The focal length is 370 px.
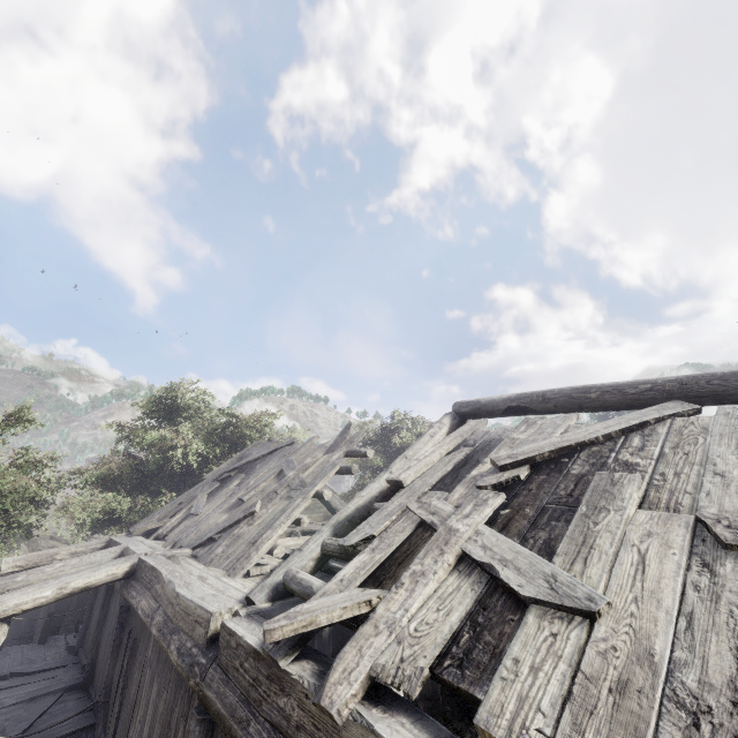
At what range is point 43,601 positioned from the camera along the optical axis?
6652mm

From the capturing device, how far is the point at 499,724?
6.62 feet

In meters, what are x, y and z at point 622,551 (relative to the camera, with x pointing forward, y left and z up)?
(2.76, -1.89, -1.37)

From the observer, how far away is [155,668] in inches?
220

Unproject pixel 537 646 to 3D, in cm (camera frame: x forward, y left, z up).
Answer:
(233, -107, -175)

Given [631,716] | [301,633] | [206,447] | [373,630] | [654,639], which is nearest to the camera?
[631,716]

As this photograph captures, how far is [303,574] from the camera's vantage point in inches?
165

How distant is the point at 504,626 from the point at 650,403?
166 inches

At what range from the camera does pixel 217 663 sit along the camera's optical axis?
4078 mm

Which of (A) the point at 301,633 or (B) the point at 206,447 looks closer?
(A) the point at 301,633

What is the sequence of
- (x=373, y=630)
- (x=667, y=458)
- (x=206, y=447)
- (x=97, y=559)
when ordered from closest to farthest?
(x=373, y=630) → (x=667, y=458) → (x=97, y=559) → (x=206, y=447)

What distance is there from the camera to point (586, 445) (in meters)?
4.48

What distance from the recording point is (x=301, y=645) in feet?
10.3

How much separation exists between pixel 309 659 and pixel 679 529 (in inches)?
125

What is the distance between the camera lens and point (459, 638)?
2.63 m

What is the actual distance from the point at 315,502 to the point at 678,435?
13916 mm

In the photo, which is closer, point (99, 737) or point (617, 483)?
point (617, 483)

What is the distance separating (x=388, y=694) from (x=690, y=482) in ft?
10.1

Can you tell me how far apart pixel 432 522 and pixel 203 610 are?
3.18 metres

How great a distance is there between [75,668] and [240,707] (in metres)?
9.99

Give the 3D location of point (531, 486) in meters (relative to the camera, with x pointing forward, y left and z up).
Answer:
(4.17, -1.83, -1.32)

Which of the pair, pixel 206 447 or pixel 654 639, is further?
pixel 206 447

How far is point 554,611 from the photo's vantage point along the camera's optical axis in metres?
2.50
